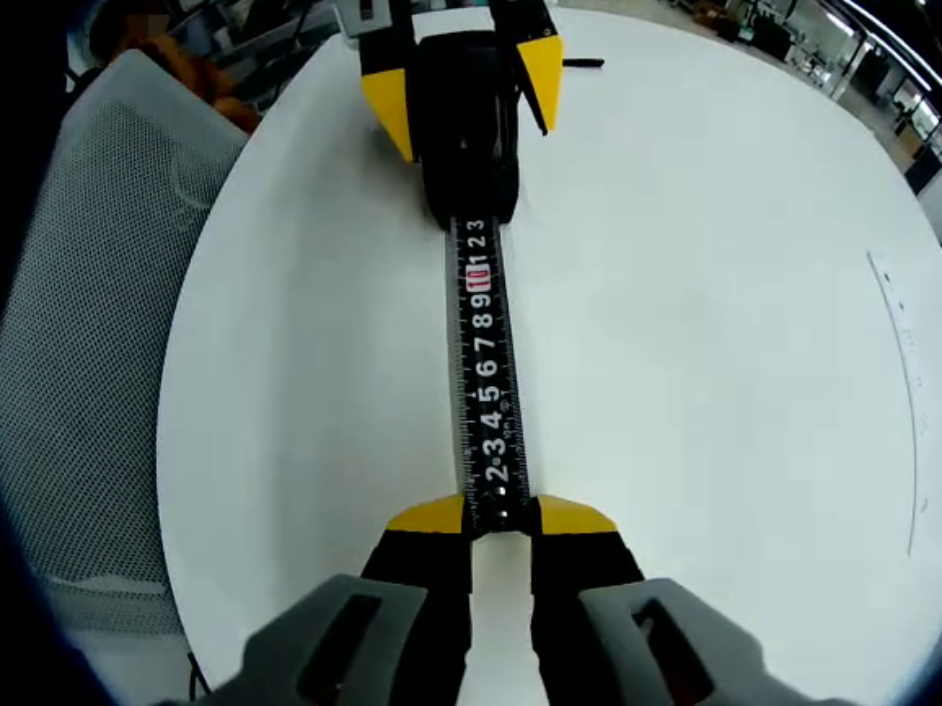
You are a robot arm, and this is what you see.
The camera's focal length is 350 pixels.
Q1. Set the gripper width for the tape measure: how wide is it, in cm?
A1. 2.5 centimetres

